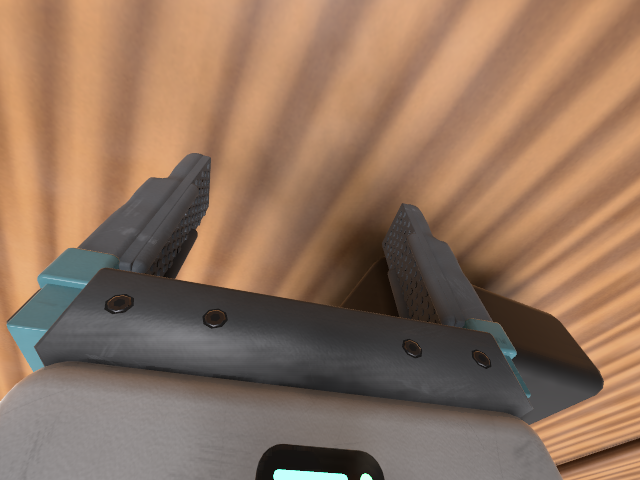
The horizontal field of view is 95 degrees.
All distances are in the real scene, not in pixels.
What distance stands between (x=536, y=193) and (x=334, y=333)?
19.8cm

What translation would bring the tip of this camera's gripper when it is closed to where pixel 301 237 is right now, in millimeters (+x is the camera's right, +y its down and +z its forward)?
(-6, 16, 61)

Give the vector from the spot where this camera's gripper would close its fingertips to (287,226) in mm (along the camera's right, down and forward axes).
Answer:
(-15, 9, 55)

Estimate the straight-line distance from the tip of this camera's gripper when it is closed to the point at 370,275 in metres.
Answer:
0.060

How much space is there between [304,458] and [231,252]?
0.623ft

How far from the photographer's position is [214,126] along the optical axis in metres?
0.164

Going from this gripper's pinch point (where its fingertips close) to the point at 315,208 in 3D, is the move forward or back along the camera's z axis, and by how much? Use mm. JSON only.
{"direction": "forward", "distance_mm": 46}

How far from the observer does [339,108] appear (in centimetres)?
16.0

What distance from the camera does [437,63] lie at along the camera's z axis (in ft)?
0.484

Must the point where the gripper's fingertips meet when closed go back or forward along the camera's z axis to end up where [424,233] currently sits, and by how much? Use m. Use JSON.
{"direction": "back", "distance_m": 0.021}

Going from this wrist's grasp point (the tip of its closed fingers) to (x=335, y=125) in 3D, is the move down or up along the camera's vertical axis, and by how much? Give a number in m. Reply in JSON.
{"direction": "up", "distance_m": 0.046}

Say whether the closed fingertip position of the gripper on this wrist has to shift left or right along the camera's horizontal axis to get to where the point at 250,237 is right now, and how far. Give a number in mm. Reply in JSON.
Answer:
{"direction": "left", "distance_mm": 42}

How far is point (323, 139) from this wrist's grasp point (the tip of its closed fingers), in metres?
0.044

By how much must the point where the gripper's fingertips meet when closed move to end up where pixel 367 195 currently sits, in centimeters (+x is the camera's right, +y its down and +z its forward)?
(3.9, -1.1, 4.1)

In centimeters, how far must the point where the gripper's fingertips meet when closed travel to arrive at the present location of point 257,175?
4.9

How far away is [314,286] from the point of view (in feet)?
0.807

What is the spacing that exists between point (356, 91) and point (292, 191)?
0.069 m

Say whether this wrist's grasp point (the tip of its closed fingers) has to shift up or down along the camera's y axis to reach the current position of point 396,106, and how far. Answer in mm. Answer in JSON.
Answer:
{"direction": "up", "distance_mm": 54}

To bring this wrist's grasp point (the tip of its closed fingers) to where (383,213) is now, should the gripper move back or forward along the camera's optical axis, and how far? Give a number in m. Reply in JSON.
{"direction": "forward", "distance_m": 0.050}

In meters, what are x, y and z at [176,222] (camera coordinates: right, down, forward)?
(-0.047, -0.006, 0.097)
